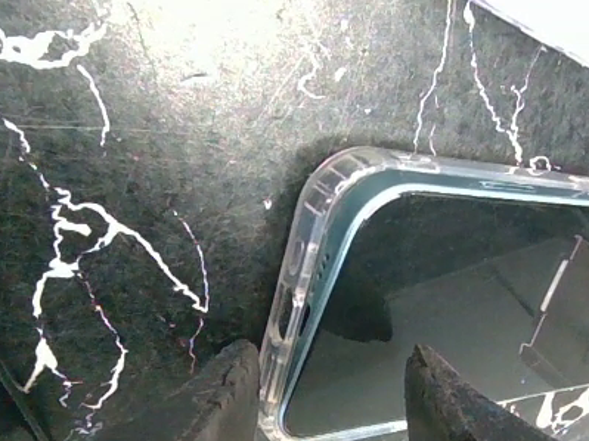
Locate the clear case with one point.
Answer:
(294, 283)

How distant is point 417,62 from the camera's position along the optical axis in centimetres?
13.5

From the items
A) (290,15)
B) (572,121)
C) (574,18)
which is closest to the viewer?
(290,15)

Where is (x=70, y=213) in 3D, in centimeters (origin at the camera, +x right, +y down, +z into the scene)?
(-3.8, -0.1, 11.3)

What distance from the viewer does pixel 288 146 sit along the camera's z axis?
12.9 centimetres

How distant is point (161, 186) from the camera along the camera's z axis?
0.390 feet

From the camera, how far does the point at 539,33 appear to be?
0.137 m

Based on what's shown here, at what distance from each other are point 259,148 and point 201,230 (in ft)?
0.065

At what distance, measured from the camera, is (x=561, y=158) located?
176mm

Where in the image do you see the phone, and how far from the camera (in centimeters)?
[464,313], 16.1 centimeters

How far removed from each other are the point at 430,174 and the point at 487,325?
0.187 feet

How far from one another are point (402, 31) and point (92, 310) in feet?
0.268

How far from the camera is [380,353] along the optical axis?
152 mm

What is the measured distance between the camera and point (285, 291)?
14.0 centimetres

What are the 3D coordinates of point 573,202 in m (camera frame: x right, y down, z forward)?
(0.071, -0.005, 0.158)

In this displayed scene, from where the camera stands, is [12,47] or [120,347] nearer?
[12,47]

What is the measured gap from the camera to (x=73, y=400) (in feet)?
0.428

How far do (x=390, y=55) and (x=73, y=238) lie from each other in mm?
71

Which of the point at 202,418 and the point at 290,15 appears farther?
the point at 290,15
